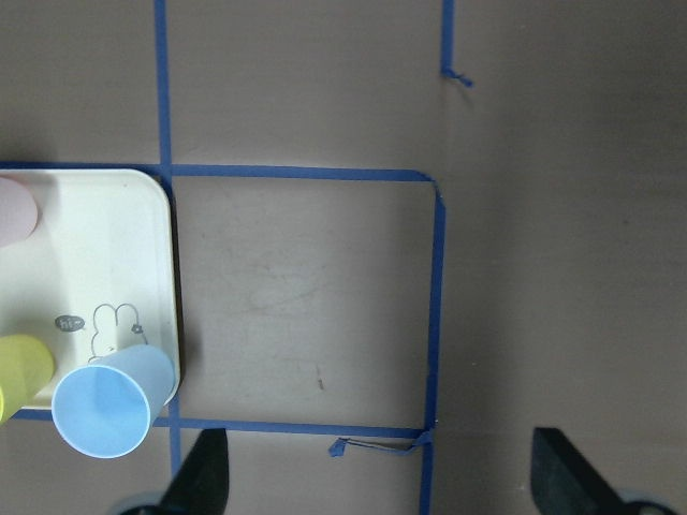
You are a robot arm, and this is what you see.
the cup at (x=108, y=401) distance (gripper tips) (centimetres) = 36
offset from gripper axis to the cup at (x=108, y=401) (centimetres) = 22 left, 10 down
